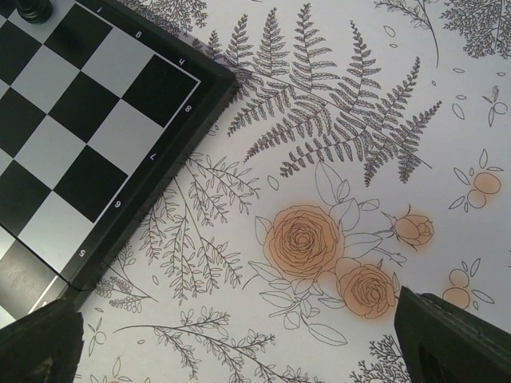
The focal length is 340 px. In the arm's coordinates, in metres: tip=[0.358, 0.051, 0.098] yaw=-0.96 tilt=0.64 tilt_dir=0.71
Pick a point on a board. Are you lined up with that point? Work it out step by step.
Board: at (57, 111)
Spot straight below the gripper: (260, 290)
Offset right in the picture ≈ -0.114 m
Offset up in the picture ≈ 0.099 m
Picture right, in the arm's axes = (cos(yaw), sin(yaw)) = (cos(-0.96), sin(-0.96)) = (0.574, -0.819)
Picture up, in the arm's axes = (-sin(yaw), cos(yaw)) = (0.819, 0.574)
Move = offset right × picture right + offset up × picture up = -0.114 × (0.574, -0.819) + 0.099 × (0.819, 0.574) = (0.016, 0.150) m
Goal = tip + move = (0.358, 0.051) + (0.016, 0.150) = (0.374, 0.201) m
Distance to move = √(0.016² + 0.150²) = 0.151 m
Lined up (within 0.02 m)? 0.151 ≥ 0.02, so no
